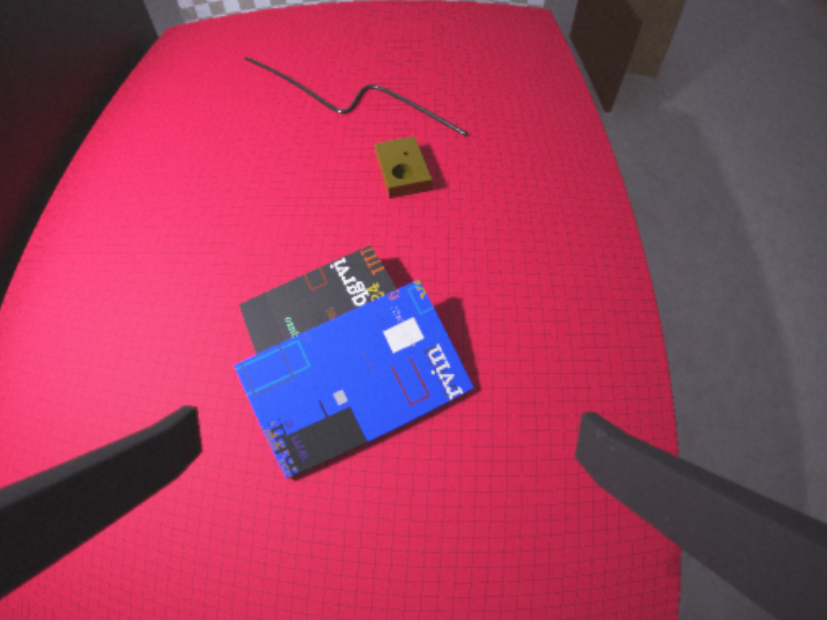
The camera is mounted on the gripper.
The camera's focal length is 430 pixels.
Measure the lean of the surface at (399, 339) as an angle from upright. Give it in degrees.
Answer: 73
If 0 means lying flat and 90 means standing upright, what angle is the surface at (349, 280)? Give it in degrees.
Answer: 0
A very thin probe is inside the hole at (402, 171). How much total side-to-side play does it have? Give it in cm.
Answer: 2.1
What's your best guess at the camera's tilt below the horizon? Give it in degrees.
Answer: 65
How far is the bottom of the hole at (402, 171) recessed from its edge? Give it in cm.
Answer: 1.1
